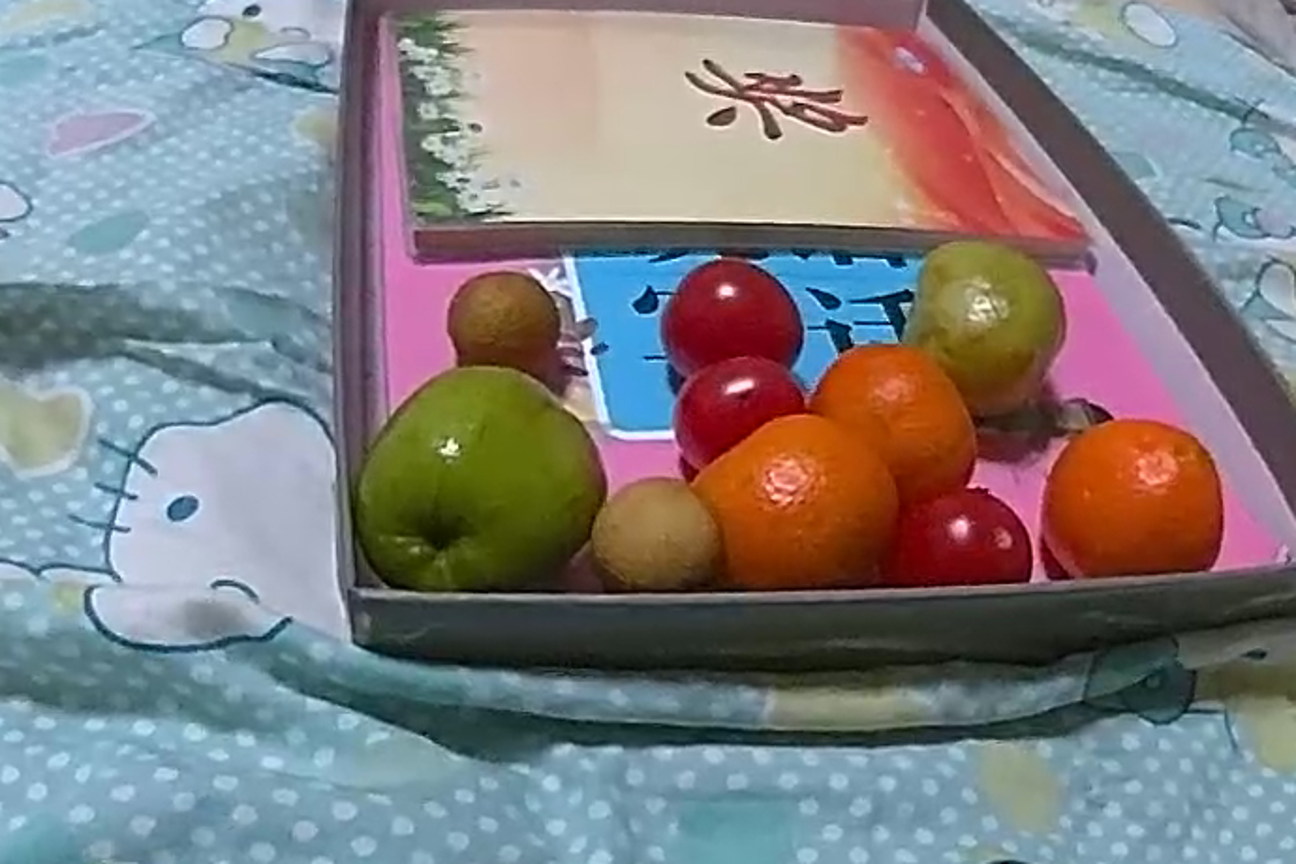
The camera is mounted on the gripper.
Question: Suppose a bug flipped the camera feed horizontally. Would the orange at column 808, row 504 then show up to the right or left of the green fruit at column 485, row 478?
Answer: left

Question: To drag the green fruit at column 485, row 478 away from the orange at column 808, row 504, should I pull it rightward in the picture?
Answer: no

